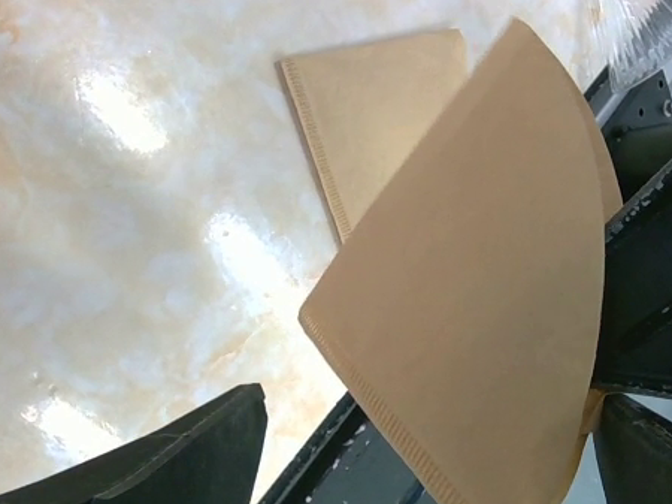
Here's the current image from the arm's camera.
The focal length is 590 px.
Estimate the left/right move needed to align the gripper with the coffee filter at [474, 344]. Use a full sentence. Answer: The lateral move that lines the hand up with the coffee filter at [474, 344] is 1.2 cm right.
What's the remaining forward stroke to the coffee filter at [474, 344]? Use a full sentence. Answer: The remaining forward travel before the fingers are even with the coffee filter at [474, 344] is 1.0 cm.
